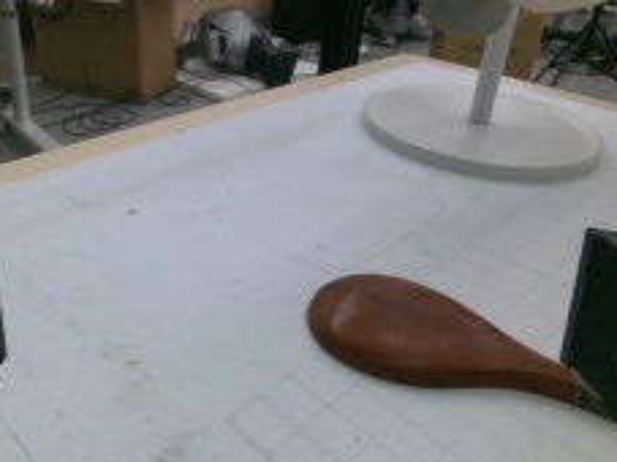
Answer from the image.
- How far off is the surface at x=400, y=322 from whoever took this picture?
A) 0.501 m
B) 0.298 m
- B
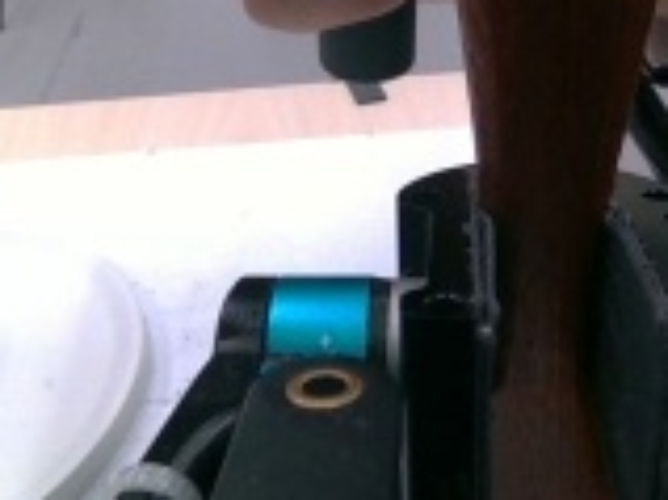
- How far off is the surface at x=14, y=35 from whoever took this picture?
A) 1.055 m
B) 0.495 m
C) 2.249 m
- C
